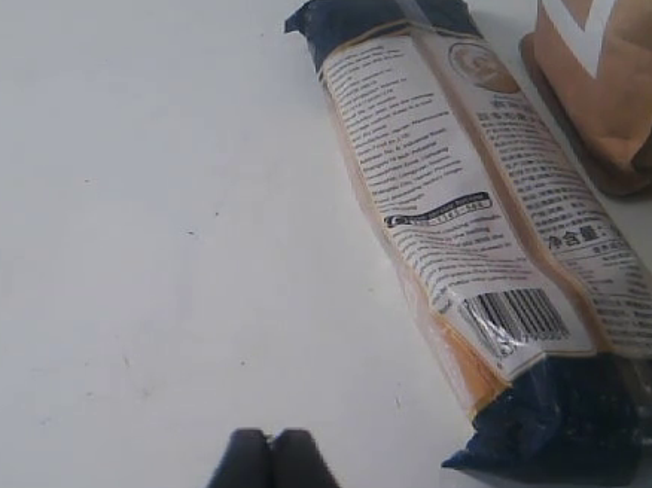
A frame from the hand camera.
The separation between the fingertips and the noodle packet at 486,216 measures 173 millimeters.
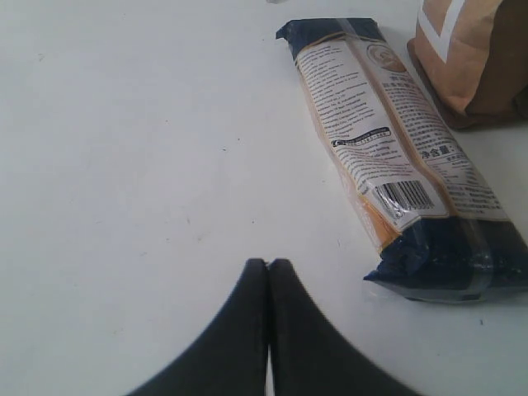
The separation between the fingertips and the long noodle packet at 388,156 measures 163 millimeters.
